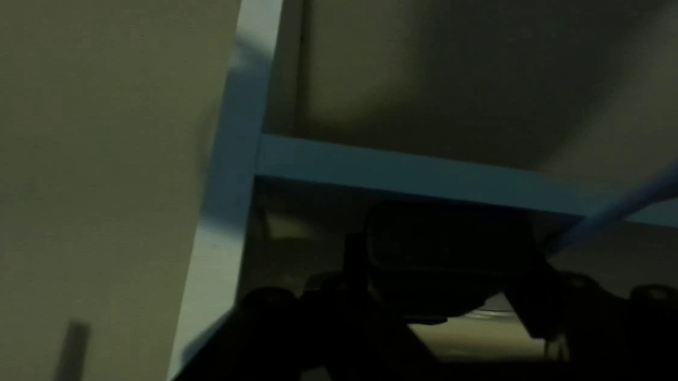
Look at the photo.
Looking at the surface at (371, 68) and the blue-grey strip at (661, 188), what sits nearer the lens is the blue-grey strip at (661, 188).
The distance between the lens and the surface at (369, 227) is 0.133 m.
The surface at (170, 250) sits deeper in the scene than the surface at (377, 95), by 0.083 m.
